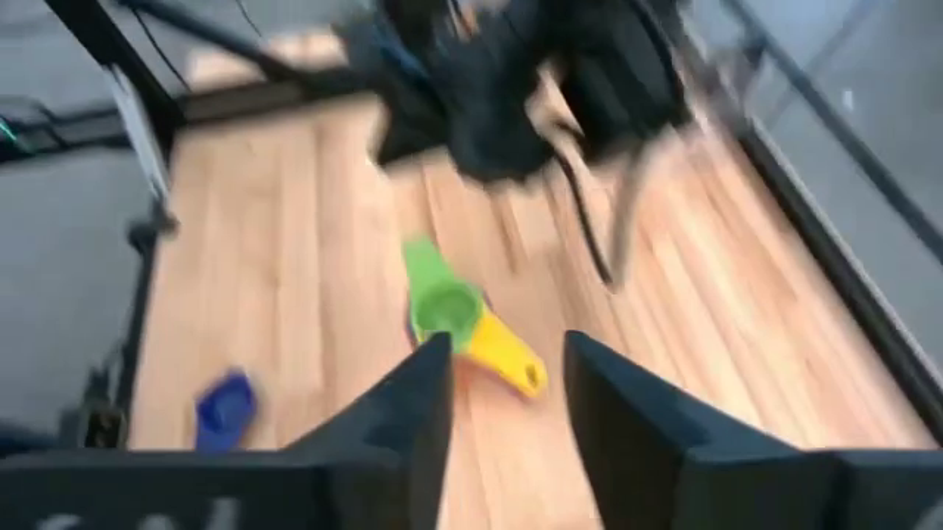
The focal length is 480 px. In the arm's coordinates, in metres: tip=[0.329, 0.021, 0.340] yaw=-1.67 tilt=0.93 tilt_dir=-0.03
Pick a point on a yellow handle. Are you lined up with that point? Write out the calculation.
Yellow handle: pixel (509, 361)
Where the gripper would land, going straight down: (520, 513)
Gap right in the image ≈ -0.004 m
Gap up in the image ≈ 0.112 m
Image right, in the arm's axes = (cos(yaw), sin(yaw)) = (cos(-1.67), sin(-1.67)) = (-0.099, -0.995)
Image up, in the arm's axes = (-sin(yaw), cos(yaw)) = (0.995, -0.099)
Move = gap right × image right + gap up × image up = -0.004 × (-0.099, -0.995) + 0.112 × (0.995, -0.099) = (0.112, -0.007) m
New position = tip + move = (0.329, 0.021) + (0.112, -0.007) = (0.441, 0.014) m
Distance to move = √(0.112² + (-0.007)²) = 0.112 m
Lined up (within 0.02 m)? 0.112 ≥ 0.02, so no
